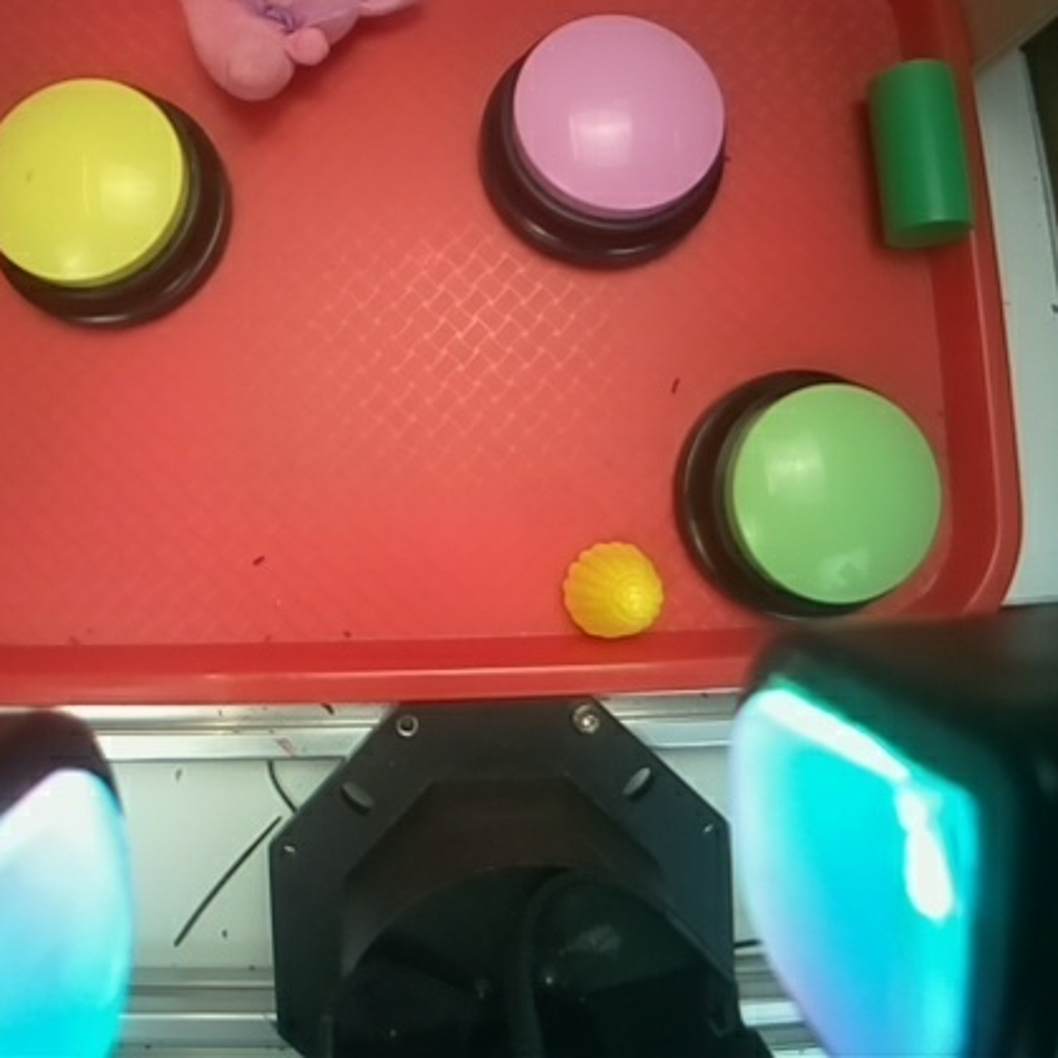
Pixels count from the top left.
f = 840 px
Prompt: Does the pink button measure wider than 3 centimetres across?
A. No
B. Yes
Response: B

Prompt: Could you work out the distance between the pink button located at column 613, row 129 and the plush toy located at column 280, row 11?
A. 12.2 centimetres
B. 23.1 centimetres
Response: A

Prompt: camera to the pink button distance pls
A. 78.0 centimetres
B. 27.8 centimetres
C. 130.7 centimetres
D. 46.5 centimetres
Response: B

